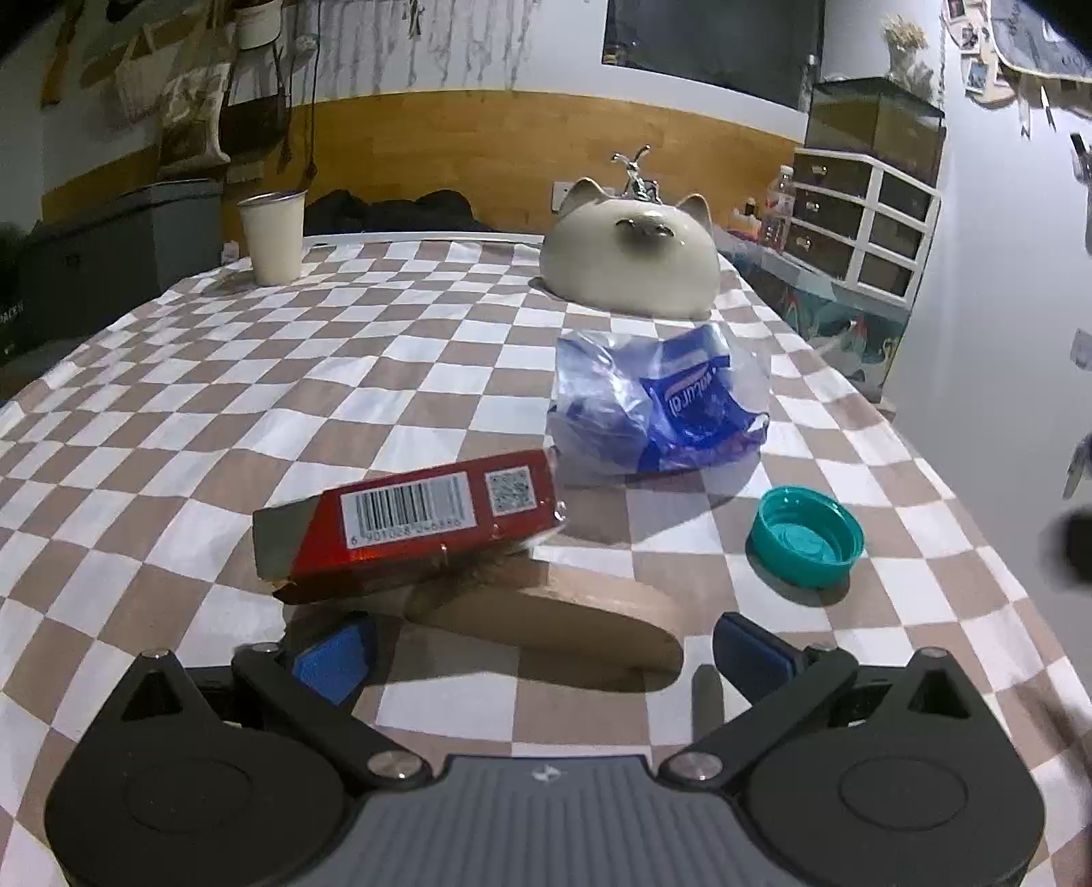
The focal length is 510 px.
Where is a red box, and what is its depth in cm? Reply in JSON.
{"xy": [350, 540], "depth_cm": 12.7}
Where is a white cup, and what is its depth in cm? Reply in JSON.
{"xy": [271, 217], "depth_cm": 42.7}
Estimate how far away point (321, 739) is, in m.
0.06
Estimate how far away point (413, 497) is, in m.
0.13
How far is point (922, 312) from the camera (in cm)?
83.1
